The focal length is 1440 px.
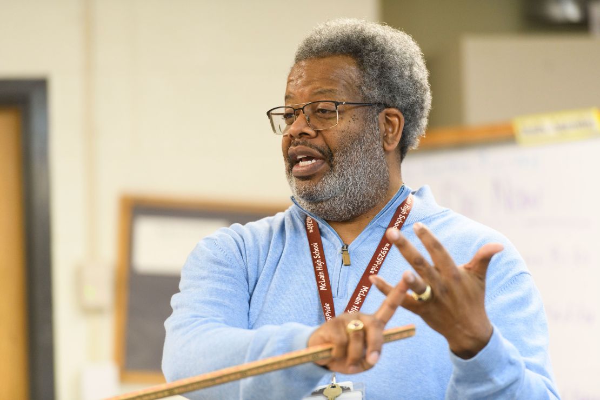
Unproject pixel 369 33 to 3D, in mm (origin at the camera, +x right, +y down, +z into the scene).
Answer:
(144, -345, 2984)

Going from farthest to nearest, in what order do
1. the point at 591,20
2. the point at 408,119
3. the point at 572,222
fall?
1. the point at 591,20
2. the point at 572,222
3. the point at 408,119

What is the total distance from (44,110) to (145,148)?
424mm

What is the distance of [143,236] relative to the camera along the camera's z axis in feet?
18.6

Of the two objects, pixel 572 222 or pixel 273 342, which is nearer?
pixel 273 342

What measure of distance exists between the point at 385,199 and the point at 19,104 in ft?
9.94

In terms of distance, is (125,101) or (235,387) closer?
(235,387)

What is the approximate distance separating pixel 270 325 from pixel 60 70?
3.67 metres

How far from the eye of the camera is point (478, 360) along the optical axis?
6.64ft

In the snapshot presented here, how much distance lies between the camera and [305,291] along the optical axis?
2.60 metres

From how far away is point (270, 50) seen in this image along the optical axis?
5937mm

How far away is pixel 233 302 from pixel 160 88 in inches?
131

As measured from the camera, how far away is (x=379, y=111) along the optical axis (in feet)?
9.66

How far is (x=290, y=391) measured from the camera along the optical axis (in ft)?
6.82

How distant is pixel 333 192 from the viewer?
2768 mm

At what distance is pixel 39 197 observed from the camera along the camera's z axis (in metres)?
5.59

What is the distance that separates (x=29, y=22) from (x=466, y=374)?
3.95 metres

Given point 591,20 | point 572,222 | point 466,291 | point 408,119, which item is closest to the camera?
point 466,291

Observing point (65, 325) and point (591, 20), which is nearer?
point (65, 325)

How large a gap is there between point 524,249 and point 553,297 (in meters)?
0.24

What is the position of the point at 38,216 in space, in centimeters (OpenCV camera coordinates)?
(-102, 6, 559)

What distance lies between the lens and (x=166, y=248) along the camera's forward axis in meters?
5.68

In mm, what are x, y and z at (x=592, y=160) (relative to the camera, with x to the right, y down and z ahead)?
(1002, -136, 4934)
